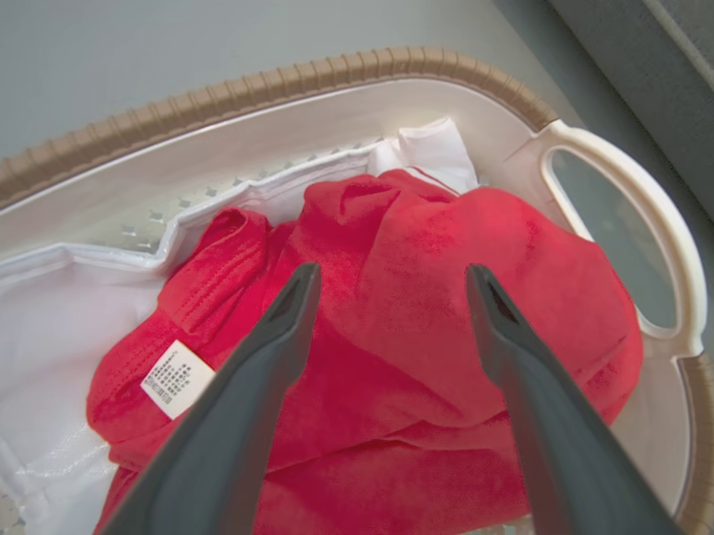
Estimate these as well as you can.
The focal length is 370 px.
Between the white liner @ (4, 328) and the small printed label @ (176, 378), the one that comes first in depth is the white liner.
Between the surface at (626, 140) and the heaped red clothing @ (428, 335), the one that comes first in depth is the heaped red clothing @ (428, 335).
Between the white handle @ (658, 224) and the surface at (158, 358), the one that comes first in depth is the white handle @ (658, 224).
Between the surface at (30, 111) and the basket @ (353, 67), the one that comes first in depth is the basket @ (353, 67).
